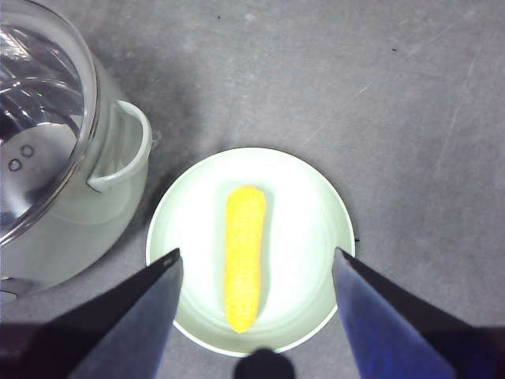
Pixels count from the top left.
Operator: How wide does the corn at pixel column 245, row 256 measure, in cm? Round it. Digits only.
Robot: 3
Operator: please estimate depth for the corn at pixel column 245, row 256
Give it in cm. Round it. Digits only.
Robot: 32
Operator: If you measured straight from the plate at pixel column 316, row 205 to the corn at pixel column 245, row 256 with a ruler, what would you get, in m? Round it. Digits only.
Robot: 0.09
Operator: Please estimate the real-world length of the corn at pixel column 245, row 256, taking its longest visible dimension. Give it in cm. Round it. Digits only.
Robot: 13
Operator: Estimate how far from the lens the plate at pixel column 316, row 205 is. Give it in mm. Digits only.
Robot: 369
